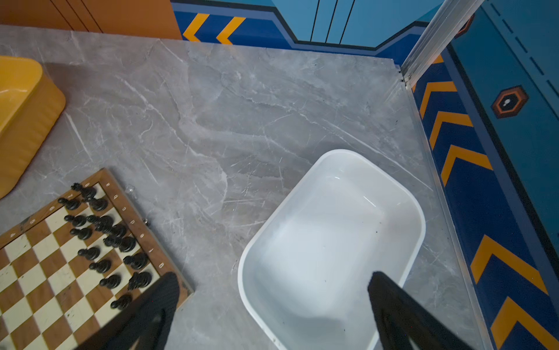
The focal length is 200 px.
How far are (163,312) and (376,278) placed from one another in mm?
94

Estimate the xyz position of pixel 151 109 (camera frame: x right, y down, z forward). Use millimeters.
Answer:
(-243, -111, 392)

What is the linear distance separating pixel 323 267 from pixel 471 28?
50.0 centimetres

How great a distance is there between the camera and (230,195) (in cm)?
32.9

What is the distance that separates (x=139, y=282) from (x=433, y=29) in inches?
27.18

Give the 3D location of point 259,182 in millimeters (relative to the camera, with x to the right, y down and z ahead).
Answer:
(-23, 21, 340)

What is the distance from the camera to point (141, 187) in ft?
1.067

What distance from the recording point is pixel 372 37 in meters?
0.468

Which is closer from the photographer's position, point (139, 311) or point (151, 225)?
point (139, 311)

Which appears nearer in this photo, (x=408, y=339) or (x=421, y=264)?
(x=408, y=339)

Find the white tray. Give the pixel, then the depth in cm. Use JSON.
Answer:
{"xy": [333, 152], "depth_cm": 29.3}

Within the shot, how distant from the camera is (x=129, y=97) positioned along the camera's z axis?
401mm

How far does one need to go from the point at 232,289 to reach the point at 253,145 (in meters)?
0.222

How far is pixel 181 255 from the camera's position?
287 millimetres

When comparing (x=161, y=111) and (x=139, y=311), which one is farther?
(x=161, y=111)

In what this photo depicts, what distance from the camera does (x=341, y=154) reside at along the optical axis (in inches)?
11.63

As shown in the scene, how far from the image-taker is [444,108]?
417 millimetres

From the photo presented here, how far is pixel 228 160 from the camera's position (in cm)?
35.5
